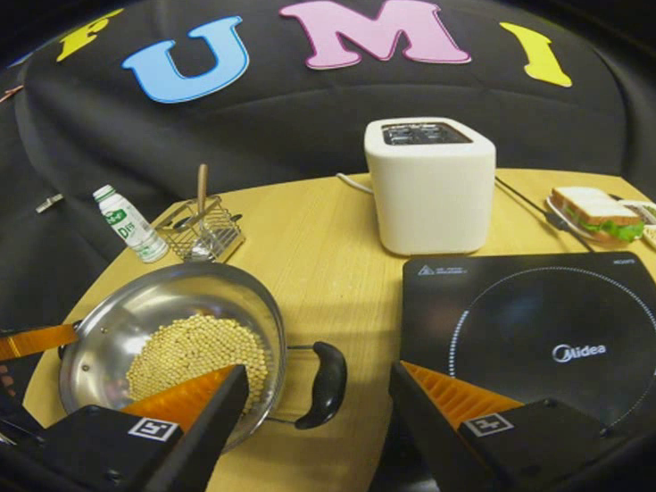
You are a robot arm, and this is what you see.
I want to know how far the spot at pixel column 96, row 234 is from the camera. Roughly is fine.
29 in from the camera.
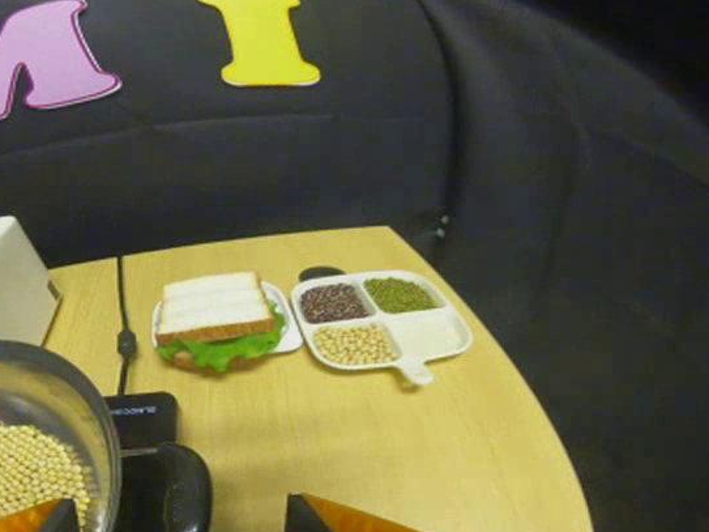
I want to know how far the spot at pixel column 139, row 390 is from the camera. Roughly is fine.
10 in from the camera.
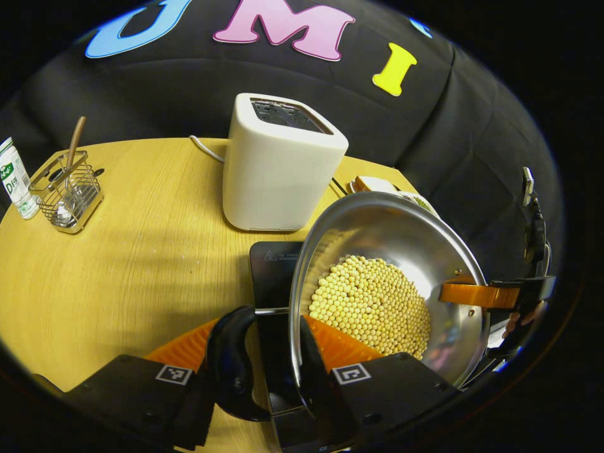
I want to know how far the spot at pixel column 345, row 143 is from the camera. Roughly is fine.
8 in from the camera.
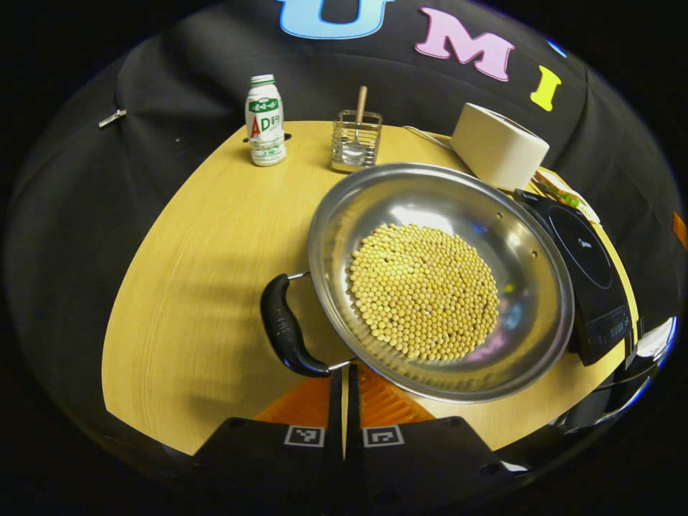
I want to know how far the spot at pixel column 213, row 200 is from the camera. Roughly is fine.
12 in from the camera.
